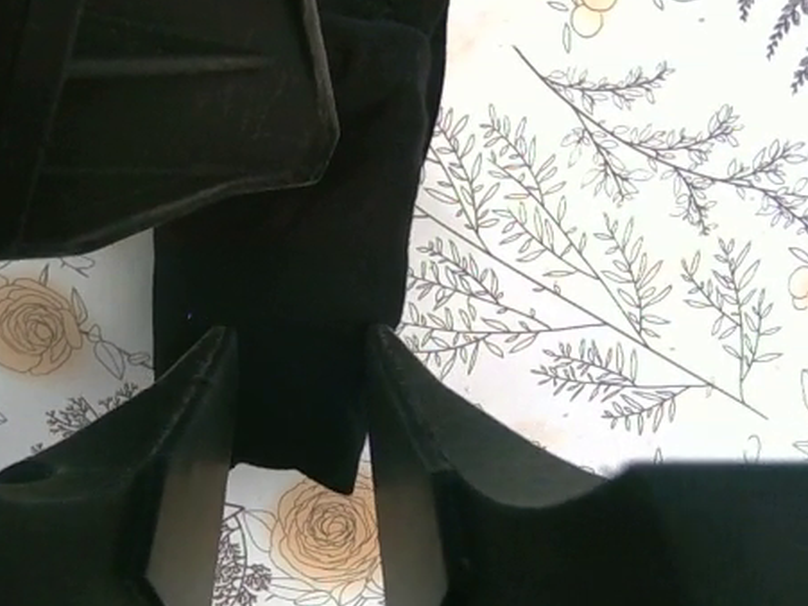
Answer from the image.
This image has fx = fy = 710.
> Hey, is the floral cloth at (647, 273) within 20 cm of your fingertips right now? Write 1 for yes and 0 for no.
1
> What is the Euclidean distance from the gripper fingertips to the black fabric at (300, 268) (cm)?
2 cm away.
